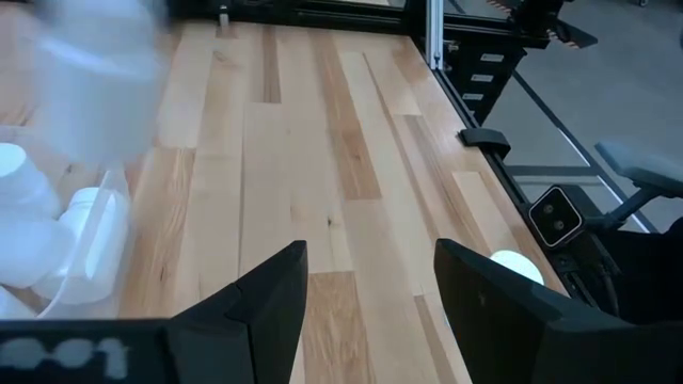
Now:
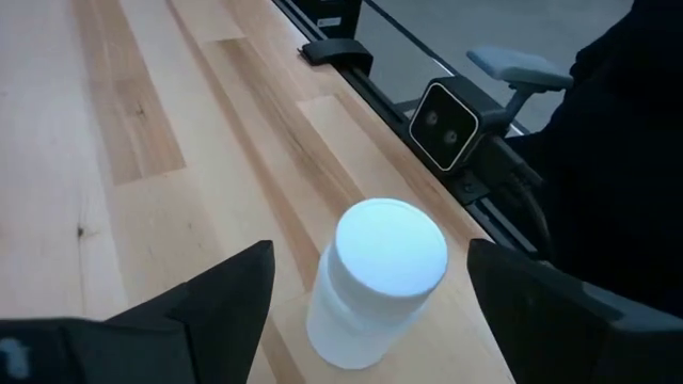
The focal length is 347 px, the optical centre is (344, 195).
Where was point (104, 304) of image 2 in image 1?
[342, 266]
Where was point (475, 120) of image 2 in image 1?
[579, 219]
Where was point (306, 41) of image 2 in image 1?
[464, 126]
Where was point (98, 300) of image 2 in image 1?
[339, 260]
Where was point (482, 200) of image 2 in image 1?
[572, 273]
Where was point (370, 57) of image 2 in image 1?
[509, 147]
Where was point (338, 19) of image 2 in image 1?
[481, 96]
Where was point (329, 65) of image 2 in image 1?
[477, 148]
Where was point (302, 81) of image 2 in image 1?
[457, 156]
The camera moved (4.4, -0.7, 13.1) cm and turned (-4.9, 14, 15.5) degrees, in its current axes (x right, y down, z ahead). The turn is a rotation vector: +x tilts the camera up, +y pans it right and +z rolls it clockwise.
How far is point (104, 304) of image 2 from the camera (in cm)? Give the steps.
In image 1: (342, 266)
Lens distortion: small
With the camera's turn undone = (342, 266) rotated by (4.9, -14, -15.5) degrees = (273, 247)
Disparity in x = 273 − 104 = 169 px
Pixels from centre = 273 − 344 = -71 px
Depth = (focal length × move right − pixels from centre × move ahead) / disparity = (347 × 4.4 − (-71) × 13.1) / 169 = (1526.8 − (-930.1)) / 169 = 2456.9 / 169 = 14.5 cm
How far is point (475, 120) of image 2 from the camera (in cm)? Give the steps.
In image 1: (579, 219)
Lens distortion: small
With the camera's turn undone = (579, 219) rotated by (4.9, -14, -15.5) degrees = (467, 143)
Disparity in y = 143 − 120 = 23 px
Pixels from centre = 143 − 195 = -52 px
Depth = (focal length × move down − pixels from centre × move ahead) / disparity = (347 × (-0.7) − (-52) × 13.1) / 23 = (-242.9 − (-681.2)) / 23 = 438.3 / 23 = 19.1 cm
